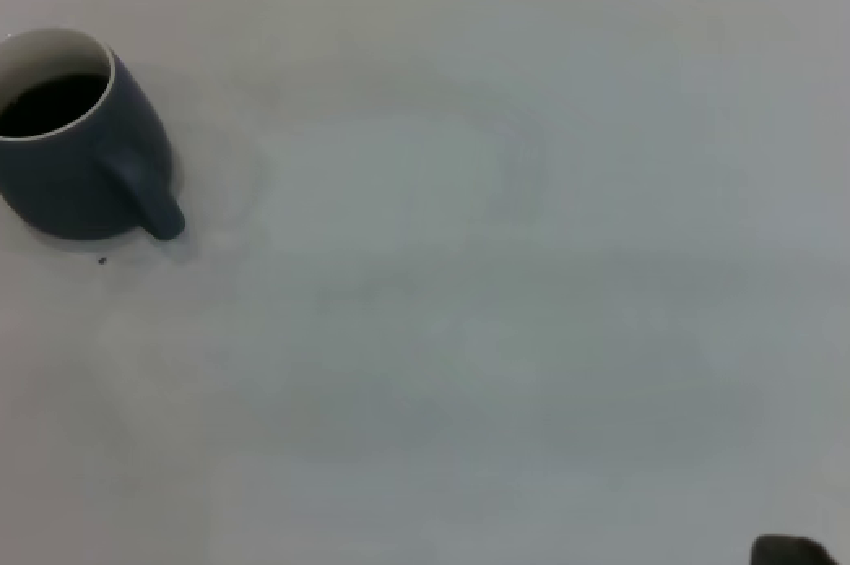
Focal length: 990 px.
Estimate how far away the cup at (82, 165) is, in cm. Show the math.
Physical span: about 10.9 cm
Endpoints: (82, 33), (82, 239)
Span in the image = 239 - 33 = 206 px
Distance = focal length * physical span / span in the image = 990 * 10.9 / 206 = 52.4 cm
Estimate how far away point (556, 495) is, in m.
0.49
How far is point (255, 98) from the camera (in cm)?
61.2
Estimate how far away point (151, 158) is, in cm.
54.7
